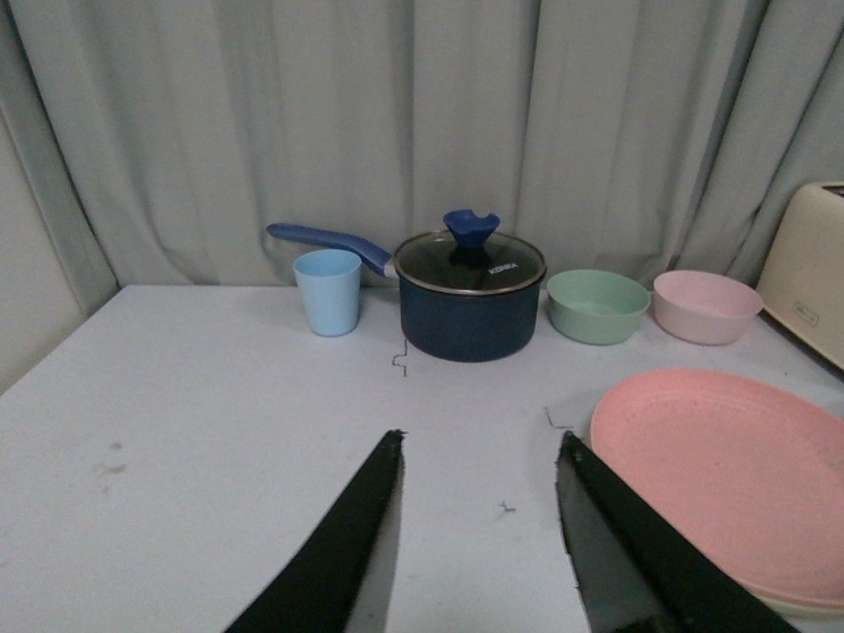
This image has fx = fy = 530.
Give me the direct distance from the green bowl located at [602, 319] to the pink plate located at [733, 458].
Estimated: 196mm.

